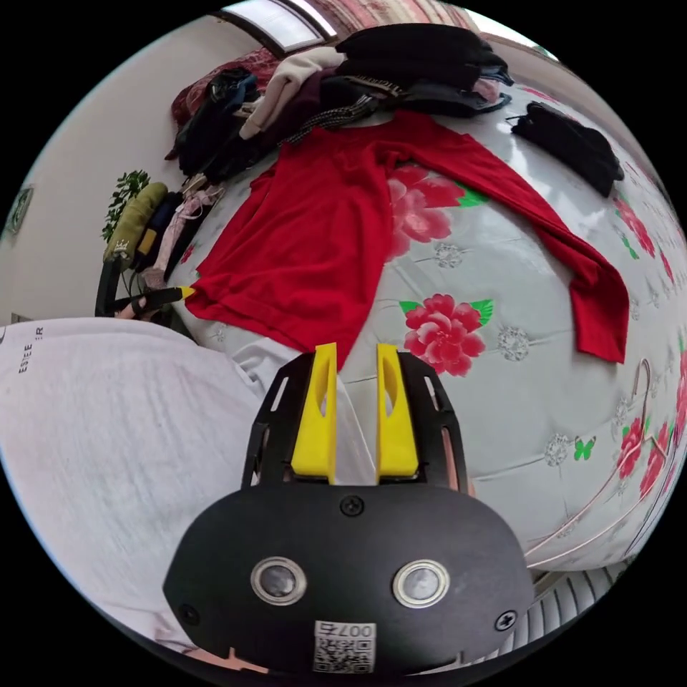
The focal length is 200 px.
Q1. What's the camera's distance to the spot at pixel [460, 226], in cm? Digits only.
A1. 18

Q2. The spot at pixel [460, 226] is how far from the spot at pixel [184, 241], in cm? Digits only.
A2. 75

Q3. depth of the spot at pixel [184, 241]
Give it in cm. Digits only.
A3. 47

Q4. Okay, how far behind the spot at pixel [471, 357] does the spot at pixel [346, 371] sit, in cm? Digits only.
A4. 4

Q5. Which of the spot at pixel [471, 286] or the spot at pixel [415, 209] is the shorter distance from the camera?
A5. spot at pixel [471, 286]

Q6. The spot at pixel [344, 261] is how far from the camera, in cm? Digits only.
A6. 22

